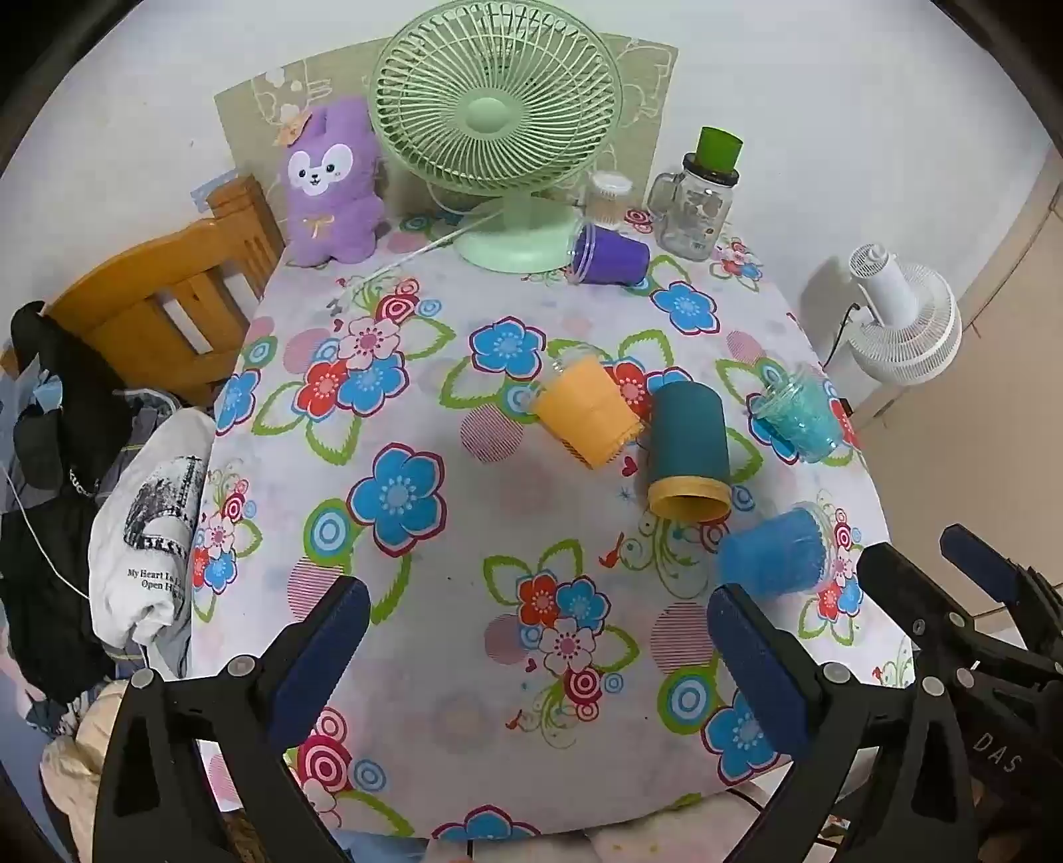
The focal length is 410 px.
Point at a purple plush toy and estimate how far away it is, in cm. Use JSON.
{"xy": [333, 186], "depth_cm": 35.8}
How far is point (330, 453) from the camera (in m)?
0.336
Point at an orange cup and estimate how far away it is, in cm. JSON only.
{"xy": [588, 419], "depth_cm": 30.1}
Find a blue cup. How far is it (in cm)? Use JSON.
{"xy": [774, 555], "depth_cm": 25.4}
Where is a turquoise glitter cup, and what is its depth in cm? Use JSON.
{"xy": [798, 419], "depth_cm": 31.8}
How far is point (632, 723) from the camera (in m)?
0.253
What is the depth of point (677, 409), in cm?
31.4
